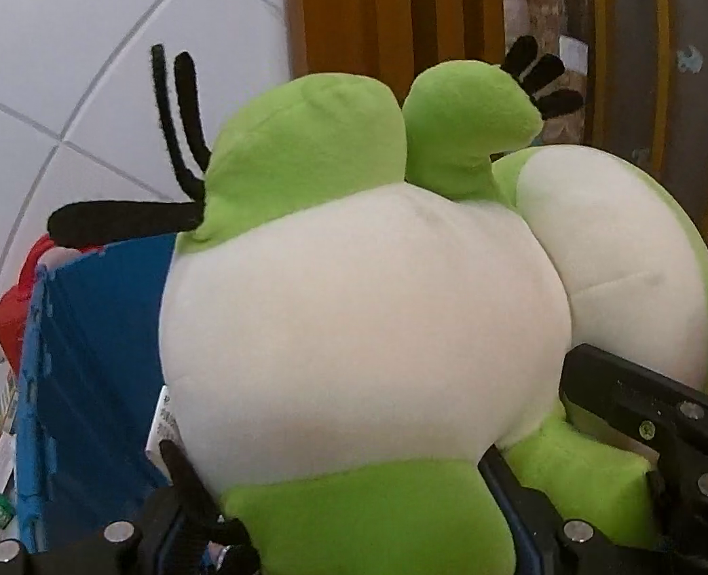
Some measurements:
Along the camera's viewing axis, the red bag at <15, 308> is 18.2 inches out.
Pixel <75, 344> sits 14.1 inches from the camera.
Of pixel <49, 407> and pixel <142, 477>, the one farther from the camera is pixel <142, 477>.
